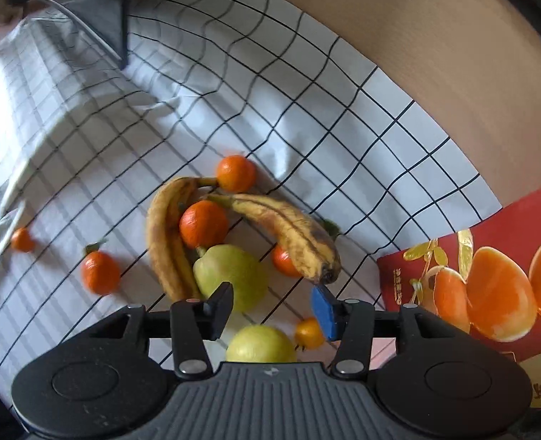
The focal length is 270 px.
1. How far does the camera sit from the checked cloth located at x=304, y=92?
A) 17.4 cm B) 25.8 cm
B) 25.8 cm
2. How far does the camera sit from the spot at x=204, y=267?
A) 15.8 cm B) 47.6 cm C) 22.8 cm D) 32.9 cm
C) 22.8 cm
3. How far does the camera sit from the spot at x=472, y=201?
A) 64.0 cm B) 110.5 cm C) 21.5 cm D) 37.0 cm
C) 21.5 cm
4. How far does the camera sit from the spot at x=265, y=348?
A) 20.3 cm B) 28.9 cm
A) 20.3 cm
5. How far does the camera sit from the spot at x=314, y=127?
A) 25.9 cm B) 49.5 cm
A) 25.9 cm
